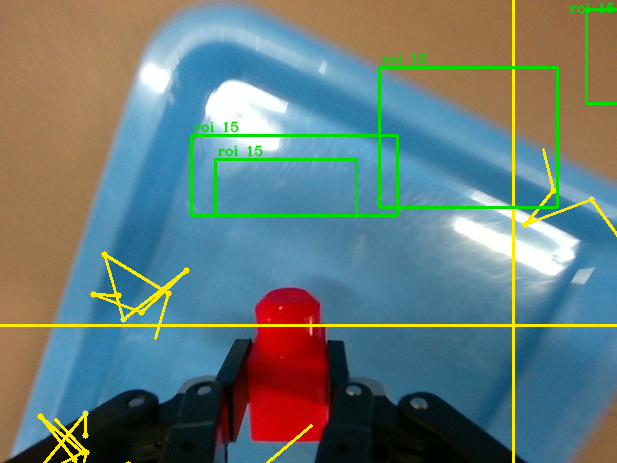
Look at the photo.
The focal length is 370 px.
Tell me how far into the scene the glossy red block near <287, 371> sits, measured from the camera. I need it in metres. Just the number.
0.135
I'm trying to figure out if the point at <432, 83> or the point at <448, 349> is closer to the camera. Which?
point at <432, 83>
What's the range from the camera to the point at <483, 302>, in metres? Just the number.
0.201
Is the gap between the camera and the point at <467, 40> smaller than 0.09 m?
no
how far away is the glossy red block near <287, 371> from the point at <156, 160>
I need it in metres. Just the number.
0.103
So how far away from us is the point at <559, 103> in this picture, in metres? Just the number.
0.181
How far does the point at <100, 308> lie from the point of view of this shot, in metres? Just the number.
0.169
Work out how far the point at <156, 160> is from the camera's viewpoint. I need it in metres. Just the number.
0.160
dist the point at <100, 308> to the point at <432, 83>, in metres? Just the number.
0.188
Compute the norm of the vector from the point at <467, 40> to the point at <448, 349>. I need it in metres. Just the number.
0.158
